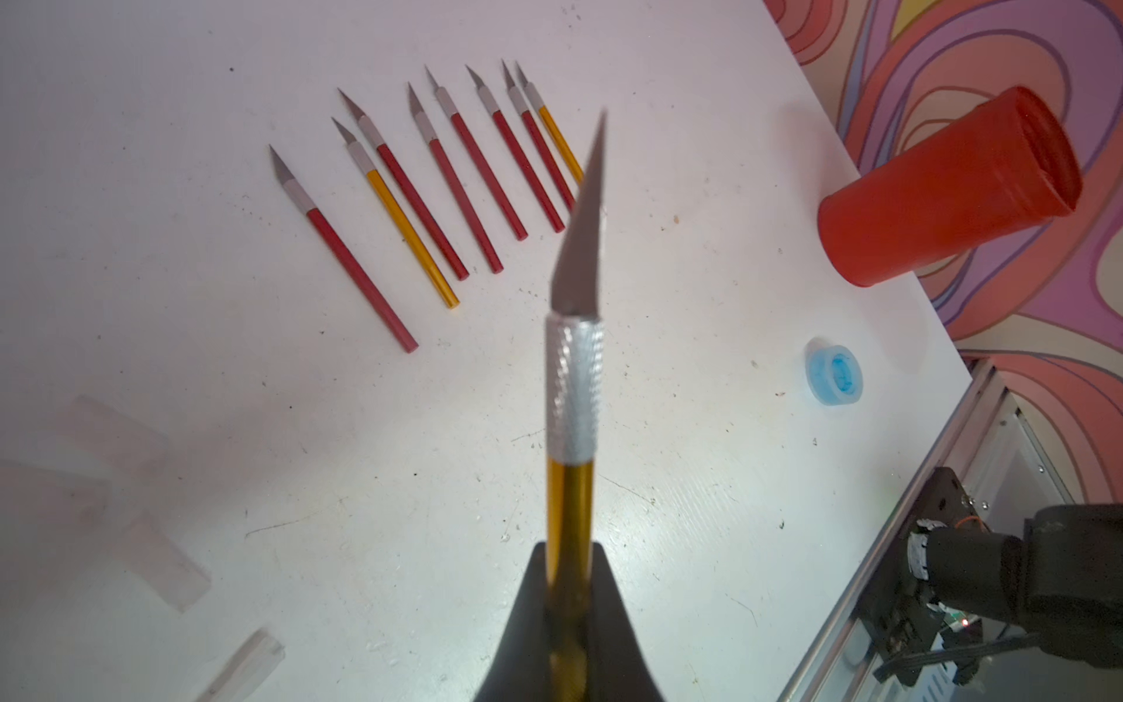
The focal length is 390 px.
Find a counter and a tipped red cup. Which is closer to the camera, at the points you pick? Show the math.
Counter: pixel (183, 303), depth ≈ 19.7 cm
Tipped red cup: pixel (947, 189), depth ≈ 32.6 cm
Comparison: 19.7 < 32.6
Closer: counter
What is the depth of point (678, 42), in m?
0.40
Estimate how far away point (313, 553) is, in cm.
19.4
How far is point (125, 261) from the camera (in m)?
0.19
